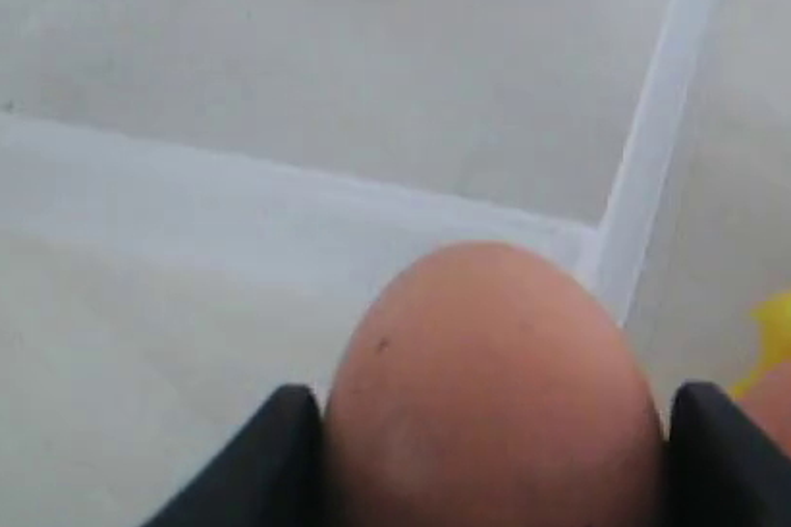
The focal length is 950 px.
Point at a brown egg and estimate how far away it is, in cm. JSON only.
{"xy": [492, 446], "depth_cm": 10.2}
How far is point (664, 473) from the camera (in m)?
0.109
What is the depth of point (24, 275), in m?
0.275
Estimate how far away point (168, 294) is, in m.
0.270
